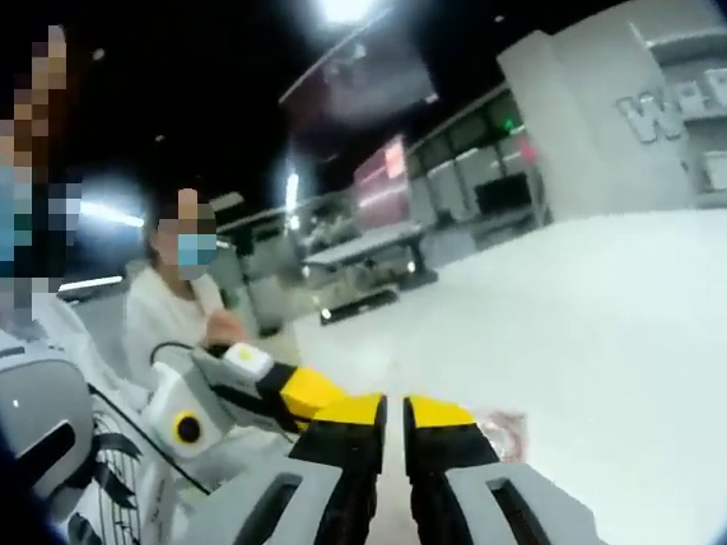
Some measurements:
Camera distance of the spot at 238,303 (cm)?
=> Maybe 377 centimetres.
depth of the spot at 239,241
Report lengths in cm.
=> Roughly 397 centimetres.
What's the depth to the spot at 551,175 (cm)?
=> 213 centimetres or so.
